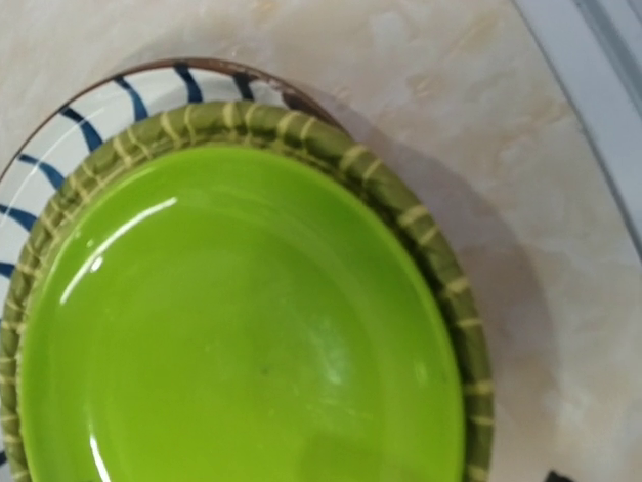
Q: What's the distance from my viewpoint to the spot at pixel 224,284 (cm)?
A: Roughly 15.7 cm.
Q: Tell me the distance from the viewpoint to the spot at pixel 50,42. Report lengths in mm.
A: 253 mm.
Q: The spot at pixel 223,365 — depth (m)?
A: I'd estimate 0.157 m.
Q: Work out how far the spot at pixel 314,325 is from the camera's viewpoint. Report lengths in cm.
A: 14.6 cm from the camera.
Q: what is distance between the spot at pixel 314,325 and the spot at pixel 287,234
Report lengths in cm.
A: roughly 2.7 cm
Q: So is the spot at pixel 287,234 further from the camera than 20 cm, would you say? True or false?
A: False
